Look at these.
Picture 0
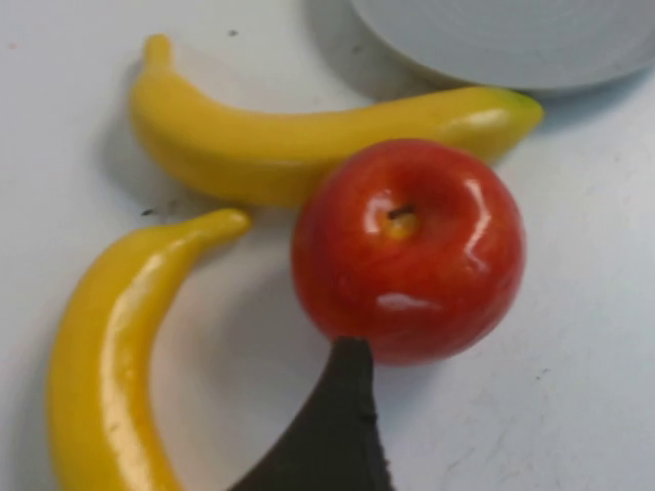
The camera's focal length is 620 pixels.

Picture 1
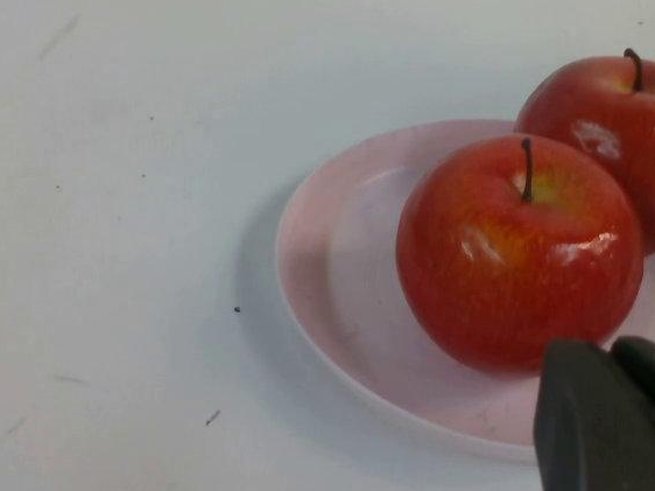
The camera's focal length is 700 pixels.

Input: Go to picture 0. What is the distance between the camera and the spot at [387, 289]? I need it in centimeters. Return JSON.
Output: {"value_cm": 18.4}
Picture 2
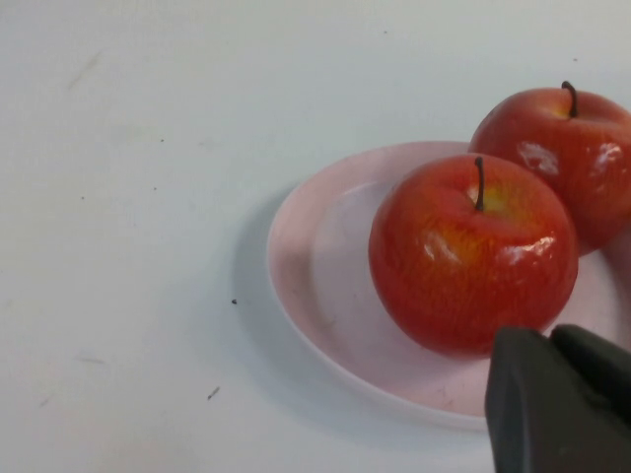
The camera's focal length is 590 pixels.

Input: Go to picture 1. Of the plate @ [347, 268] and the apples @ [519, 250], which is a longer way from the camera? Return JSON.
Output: {"value": "plate"}
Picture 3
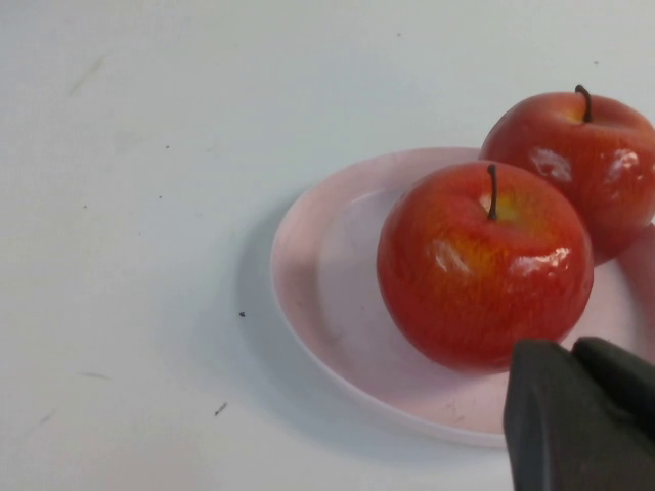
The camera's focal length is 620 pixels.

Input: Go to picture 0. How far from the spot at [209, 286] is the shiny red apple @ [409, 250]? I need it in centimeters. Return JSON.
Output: {"value_cm": 10.9}
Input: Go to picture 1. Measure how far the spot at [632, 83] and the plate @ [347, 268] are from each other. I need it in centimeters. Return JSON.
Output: {"value_cm": 12.8}
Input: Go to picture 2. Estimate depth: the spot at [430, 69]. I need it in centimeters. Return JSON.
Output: {"value_cm": 45.1}
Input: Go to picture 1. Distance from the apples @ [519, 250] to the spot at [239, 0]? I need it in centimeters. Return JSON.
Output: {"value_cm": 36.2}
